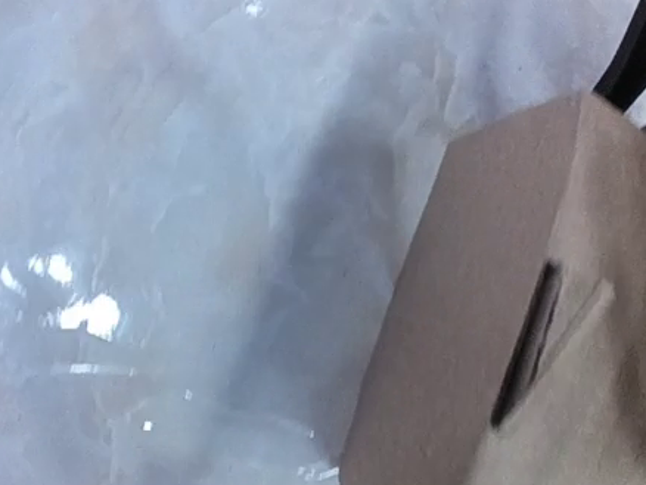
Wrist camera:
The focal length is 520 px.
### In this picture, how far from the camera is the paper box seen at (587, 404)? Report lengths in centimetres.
8.2 centimetres

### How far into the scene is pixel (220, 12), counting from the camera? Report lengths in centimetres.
13.6 centimetres

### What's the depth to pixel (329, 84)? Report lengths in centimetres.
14.2 centimetres

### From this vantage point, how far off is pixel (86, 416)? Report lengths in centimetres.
12.4 centimetres

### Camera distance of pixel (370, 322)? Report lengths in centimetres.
14.2 centimetres

